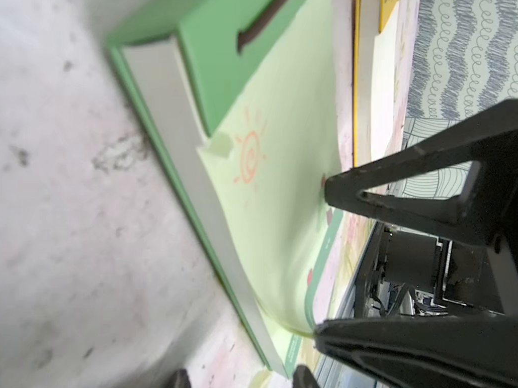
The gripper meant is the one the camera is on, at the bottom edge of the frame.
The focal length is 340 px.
> Determine the axial distance between the fingertips and the thin pale page at (x=269, y=157).
27 millimeters.
> how far should the hand go to the side and up or down to be in front of the thin pale page at (x=269, y=157)
Right by 8 millimeters and up by 54 millimeters.
